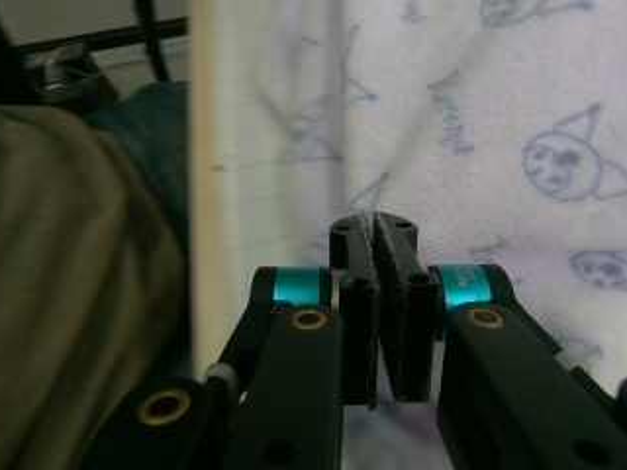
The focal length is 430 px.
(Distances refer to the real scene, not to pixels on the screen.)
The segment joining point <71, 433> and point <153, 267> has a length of 10 cm.
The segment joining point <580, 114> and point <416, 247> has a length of 10 cm.
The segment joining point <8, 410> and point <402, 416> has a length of 18 cm.
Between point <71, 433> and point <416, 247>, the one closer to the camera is point <416, 247>.
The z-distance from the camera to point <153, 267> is 26 cm.
